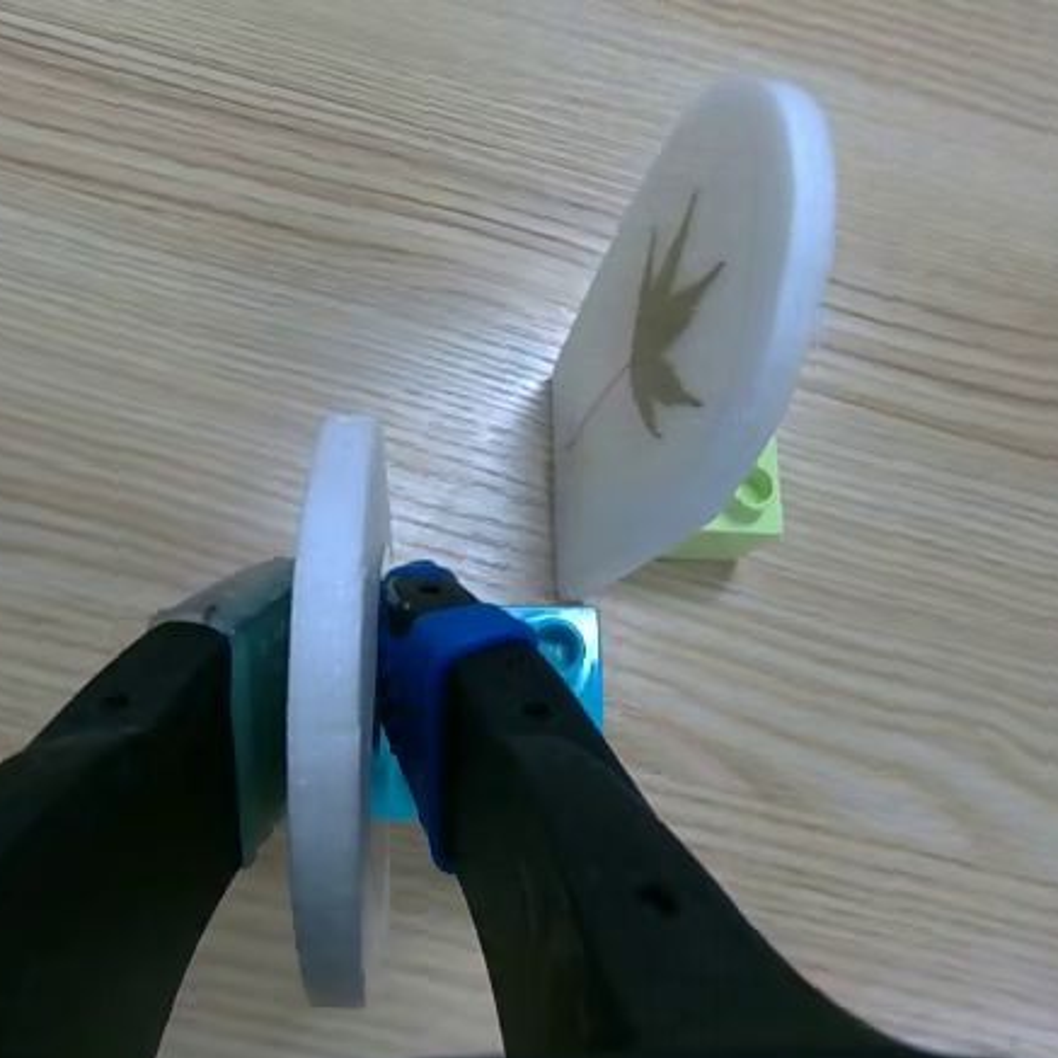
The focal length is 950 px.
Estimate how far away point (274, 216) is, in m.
0.209
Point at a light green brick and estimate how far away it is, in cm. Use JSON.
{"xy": [749, 521], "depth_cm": 18.3}
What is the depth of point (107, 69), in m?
0.213
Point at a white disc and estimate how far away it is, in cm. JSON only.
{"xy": [340, 858], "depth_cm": 9.4}
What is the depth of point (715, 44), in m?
0.235
